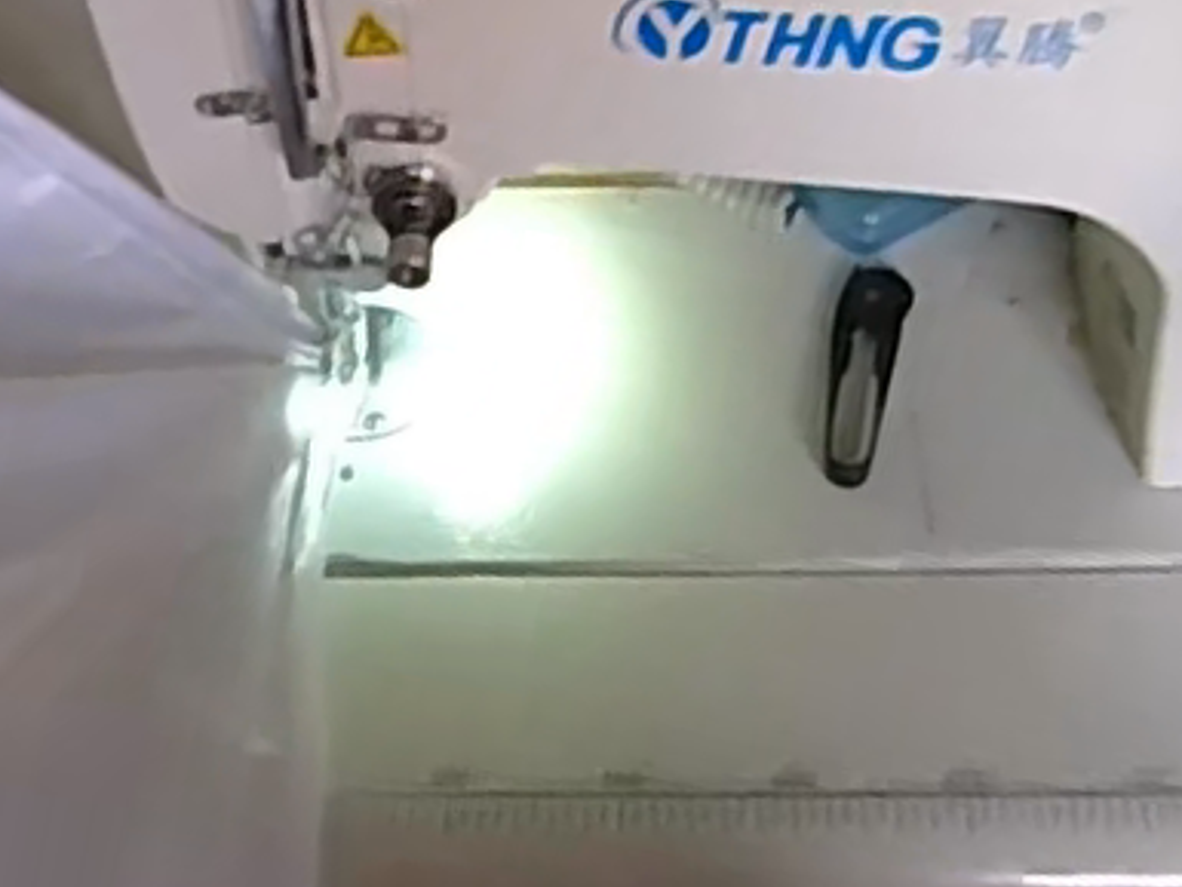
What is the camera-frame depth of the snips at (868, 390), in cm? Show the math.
Edges: (882, 264), (830, 486)
True span across the view ~ 8.0 cm
Span in the image = sqrt((882 - 830)**2 + (486 - 264)**2) = 228 px
Focal length ~ 1720 px
Depth = focal length * true span / span in the image = 1720 * 8.0 / 228 = 60.4 cm
